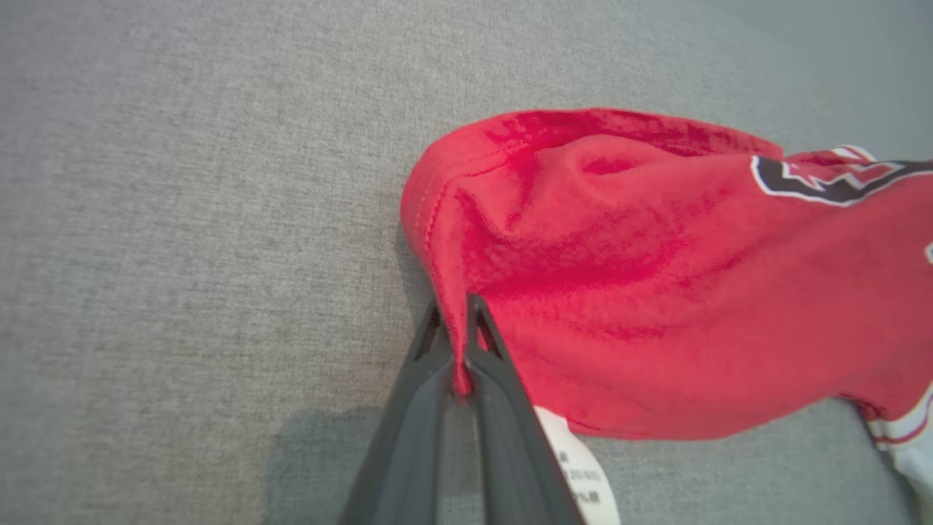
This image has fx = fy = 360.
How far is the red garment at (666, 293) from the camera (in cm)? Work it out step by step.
Real size ≈ 13.4 cm
Endpoints: (666, 117), (666, 438)
Apparent size = 438 - 117 = 321 px
Depth = focal length × real size / apparent size = 360 × 13.4 / 321 = 15.0 cm
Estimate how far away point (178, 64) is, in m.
0.120
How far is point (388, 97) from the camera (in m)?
0.138
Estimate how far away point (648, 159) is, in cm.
14.3
